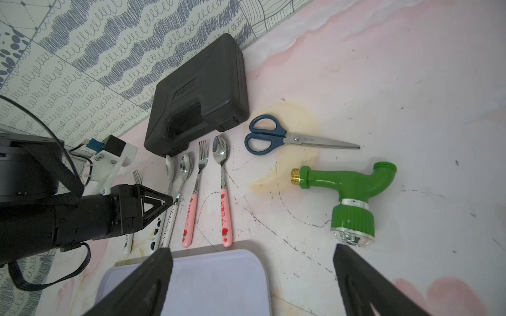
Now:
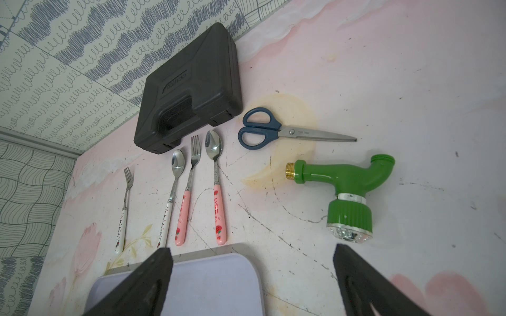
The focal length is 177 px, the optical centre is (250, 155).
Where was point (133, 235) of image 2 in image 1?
[141, 237]
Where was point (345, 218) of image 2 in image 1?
[348, 222]
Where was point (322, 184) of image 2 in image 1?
[326, 189]
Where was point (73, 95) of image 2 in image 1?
[86, 100]
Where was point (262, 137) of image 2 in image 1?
[268, 143]
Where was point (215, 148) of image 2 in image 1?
[222, 153]
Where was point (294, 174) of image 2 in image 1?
[299, 180]
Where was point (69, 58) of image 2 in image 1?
[85, 66]
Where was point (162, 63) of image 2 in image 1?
[172, 70]
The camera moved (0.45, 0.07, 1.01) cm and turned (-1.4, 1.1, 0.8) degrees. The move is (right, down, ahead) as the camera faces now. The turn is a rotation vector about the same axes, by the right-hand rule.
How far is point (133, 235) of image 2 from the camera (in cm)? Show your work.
Same point in image 1: (141, 237)
Lens distortion: small, but non-square pixels can throw off triangulation
Depth ≈ 35.9 cm
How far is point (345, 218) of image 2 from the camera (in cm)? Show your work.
Same point in image 1: (348, 222)
Lens distortion: small
Without the rotation = (348, 222) rotated by (1.4, -1.1, -0.8) degrees = (344, 215)
Disparity in y = 215 - 218 = -3 px, too small to triangulate
Depth ≈ 15.9 cm
